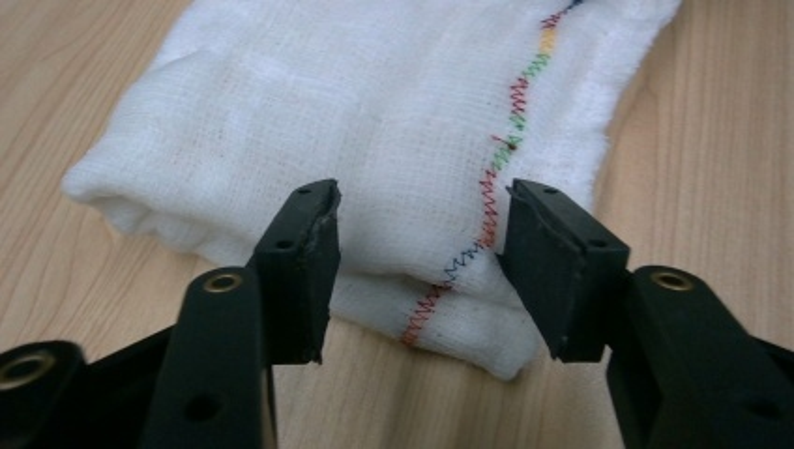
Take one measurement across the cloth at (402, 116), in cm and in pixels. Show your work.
Actual size ≈ 13.0 cm
Opposite edges: (175, 26), (591, 192)
Size in pixels = sqrt((591 - 175)^2 + (192 - 26)^2) = 448 px
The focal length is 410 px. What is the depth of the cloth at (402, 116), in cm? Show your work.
Depth = focal length * actual size / size in pixels = 410 * 13.0 / 448 = 11.9 cm
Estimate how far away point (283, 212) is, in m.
0.082
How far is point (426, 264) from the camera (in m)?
0.100
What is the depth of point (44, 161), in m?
0.151
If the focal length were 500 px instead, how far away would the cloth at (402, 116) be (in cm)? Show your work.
Depth = focal length * actual size / size in pixels = 500 * 13.0 / 448 = 14.5 cm
